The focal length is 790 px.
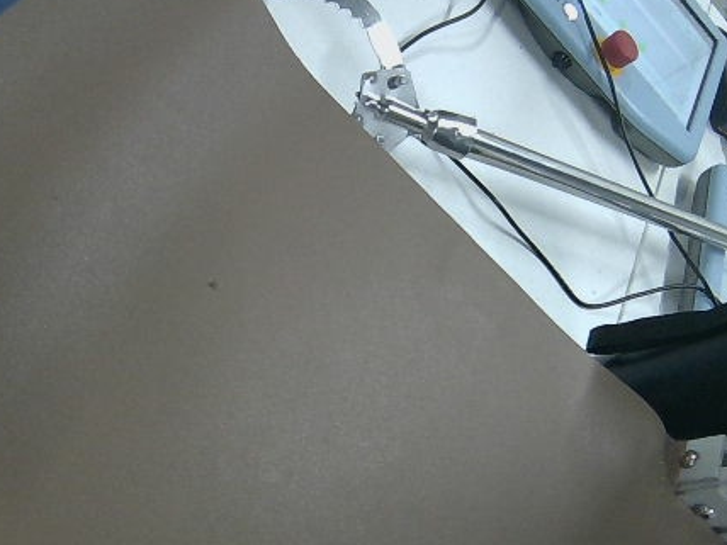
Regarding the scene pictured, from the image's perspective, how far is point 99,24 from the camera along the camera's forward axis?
292 mm

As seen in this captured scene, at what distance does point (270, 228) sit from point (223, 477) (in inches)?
3.93

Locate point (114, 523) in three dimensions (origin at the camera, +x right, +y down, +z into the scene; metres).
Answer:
(-0.076, 0.077, 0.233)

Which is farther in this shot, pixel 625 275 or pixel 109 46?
pixel 625 275

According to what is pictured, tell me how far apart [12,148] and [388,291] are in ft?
0.515

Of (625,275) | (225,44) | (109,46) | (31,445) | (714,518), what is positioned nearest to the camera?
(31,445)

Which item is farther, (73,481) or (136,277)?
(136,277)

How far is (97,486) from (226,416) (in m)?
0.051

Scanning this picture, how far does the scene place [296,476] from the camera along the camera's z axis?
0.278 metres

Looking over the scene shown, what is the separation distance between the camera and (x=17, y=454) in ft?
0.729

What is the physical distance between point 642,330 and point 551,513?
5.48 inches

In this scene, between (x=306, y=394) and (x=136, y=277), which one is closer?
(x=136, y=277)

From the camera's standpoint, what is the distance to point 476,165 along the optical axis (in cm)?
57.7

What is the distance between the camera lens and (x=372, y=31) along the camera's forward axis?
46.7 centimetres

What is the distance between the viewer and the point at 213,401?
267 millimetres

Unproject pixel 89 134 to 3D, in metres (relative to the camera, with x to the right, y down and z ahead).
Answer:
(-0.096, -0.048, 0.274)

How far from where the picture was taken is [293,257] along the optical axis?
1.018ft

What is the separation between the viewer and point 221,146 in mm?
308

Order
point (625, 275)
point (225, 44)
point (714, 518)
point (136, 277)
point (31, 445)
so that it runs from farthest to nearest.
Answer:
point (625, 275) → point (714, 518) → point (225, 44) → point (136, 277) → point (31, 445)

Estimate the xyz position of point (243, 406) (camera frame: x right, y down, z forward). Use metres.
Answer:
(-0.042, 0.047, 0.274)

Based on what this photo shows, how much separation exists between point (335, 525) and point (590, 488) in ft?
0.480

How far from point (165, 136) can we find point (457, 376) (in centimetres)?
15.7

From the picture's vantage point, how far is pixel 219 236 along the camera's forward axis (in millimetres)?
293
